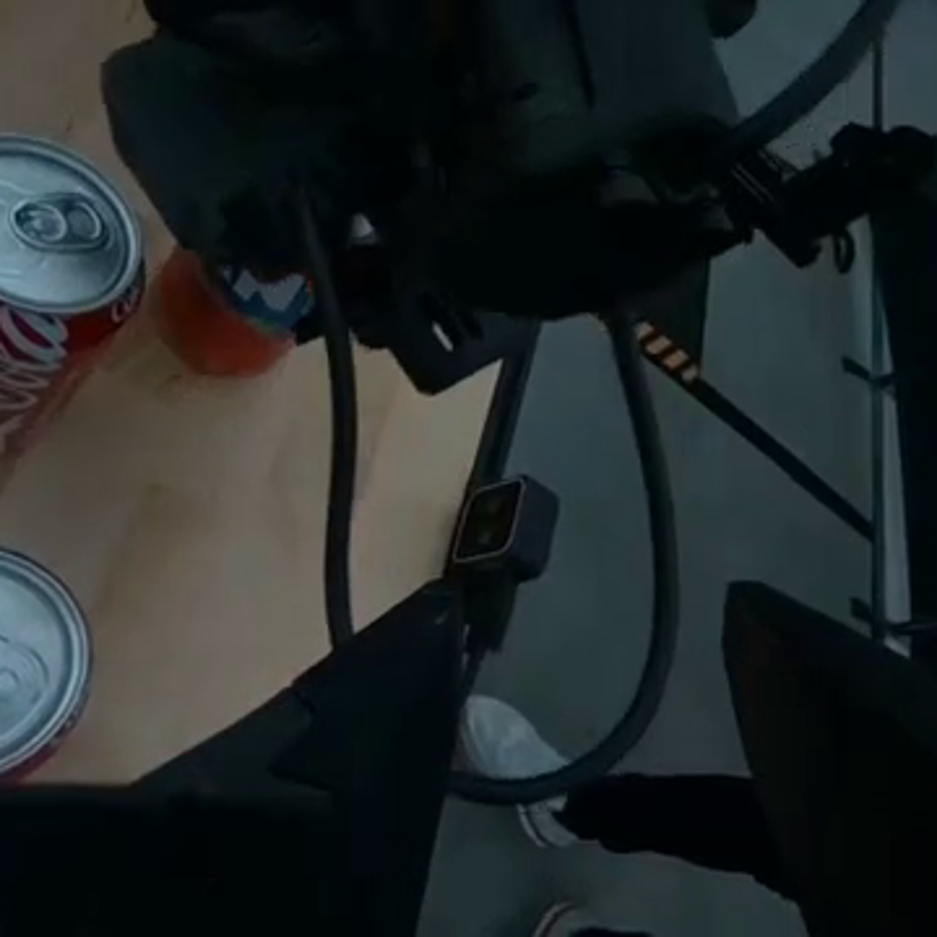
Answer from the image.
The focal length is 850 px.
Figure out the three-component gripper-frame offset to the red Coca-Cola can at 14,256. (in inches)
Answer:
To touch the red Coca-Cola can at 14,256, the robot must shift its gripper 5.8 inches left, 1.3 inches up and 5.4 inches forward.
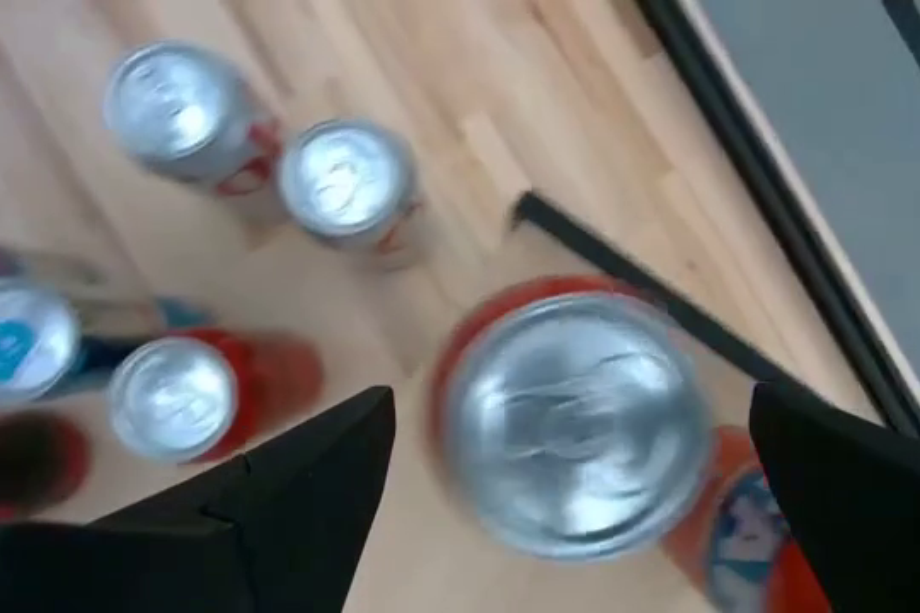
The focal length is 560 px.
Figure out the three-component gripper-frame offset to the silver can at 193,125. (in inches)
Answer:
To touch the silver can at 193,125, the robot must shift its gripper 6.4 inches left, 1.8 inches up and 6.5 inches forward.
